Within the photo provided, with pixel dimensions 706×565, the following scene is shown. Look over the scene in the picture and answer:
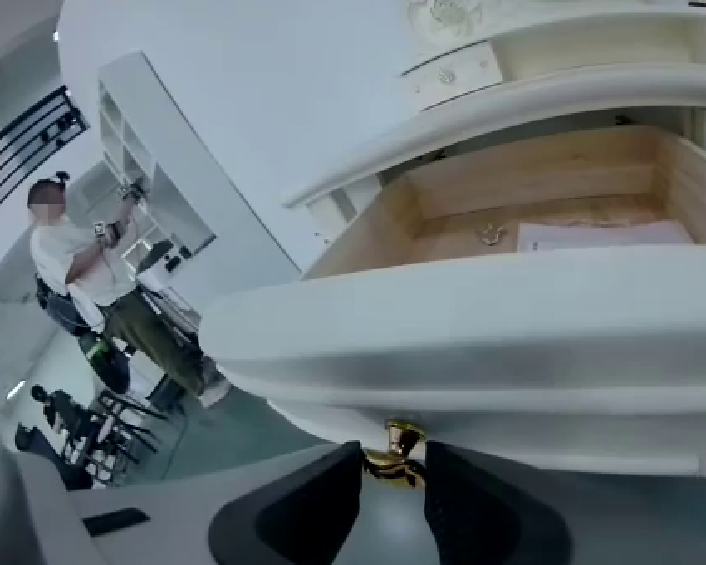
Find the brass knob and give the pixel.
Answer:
[399,444]

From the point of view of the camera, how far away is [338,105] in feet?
2.27

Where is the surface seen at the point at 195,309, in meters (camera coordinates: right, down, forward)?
(-0.782, 0.117, 1.160)

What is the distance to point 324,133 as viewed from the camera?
791 millimetres

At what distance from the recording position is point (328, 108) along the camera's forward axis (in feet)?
2.35

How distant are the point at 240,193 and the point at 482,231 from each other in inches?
54.92

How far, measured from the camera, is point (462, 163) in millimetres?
270

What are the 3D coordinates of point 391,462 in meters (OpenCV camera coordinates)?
(0.014, 0.076, 0.089)

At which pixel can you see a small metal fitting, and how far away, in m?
(490, 236), 0.238 m

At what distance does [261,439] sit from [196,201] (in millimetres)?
1214

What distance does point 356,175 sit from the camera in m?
0.27

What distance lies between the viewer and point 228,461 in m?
1.05

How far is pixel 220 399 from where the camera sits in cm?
153.6

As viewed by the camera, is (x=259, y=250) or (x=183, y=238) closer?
(x=259, y=250)

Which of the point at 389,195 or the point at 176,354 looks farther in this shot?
the point at 176,354

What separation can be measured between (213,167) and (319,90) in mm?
842

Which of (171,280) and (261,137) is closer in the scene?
(261,137)

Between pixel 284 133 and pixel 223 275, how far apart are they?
0.76 meters

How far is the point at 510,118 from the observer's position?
0.16 m
